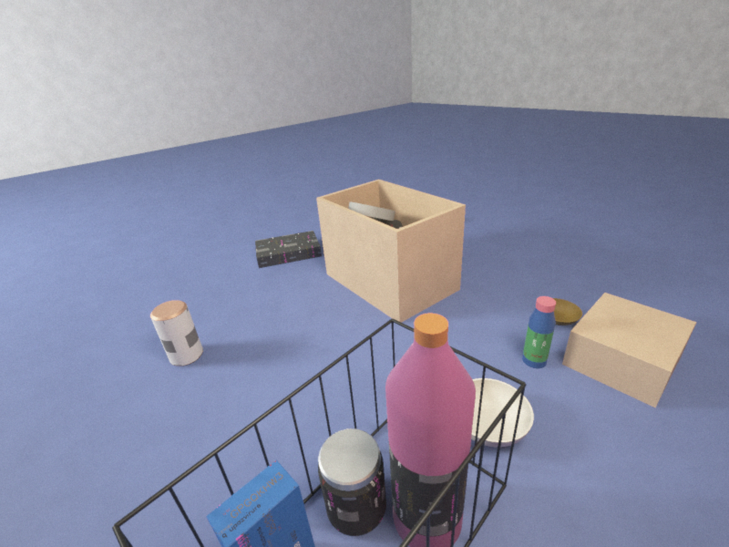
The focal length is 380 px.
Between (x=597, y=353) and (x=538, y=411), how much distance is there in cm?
14.5

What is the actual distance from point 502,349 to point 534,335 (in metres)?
0.094

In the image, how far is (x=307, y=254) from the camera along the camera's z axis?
1.141 metres

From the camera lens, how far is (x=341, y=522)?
465 millimetres

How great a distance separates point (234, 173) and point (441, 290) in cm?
160.5

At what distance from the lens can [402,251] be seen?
766mm

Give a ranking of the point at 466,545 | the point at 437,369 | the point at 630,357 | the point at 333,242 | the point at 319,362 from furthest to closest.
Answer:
the point at 333,242, the point at 319,362, the point at 630,357, the point at 466,545, the point at 437,369

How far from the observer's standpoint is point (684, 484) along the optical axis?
0.506 metres

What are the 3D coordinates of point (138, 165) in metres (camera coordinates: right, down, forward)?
(-1.444, -0.691, 2.451)

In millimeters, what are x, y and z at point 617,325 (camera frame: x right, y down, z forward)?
(442, 92, 669)

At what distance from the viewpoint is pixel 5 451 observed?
62.7 cm

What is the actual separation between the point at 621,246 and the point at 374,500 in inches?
39.73

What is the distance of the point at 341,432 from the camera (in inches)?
19.04

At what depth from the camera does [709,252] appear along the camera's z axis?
101.4cm

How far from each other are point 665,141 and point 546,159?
0.730 m

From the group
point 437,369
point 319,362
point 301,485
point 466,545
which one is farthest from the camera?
point 319,362

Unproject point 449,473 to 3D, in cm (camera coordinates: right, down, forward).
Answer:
(8.5, 20.0, 38.2)

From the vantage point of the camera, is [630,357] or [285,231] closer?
[630,357]

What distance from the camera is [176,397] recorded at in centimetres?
70.4

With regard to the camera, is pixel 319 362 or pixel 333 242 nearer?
pixel 319 362

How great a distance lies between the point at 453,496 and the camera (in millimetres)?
406

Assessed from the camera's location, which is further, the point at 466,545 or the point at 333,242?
the point at 333,242

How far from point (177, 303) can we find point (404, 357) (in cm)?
56.4
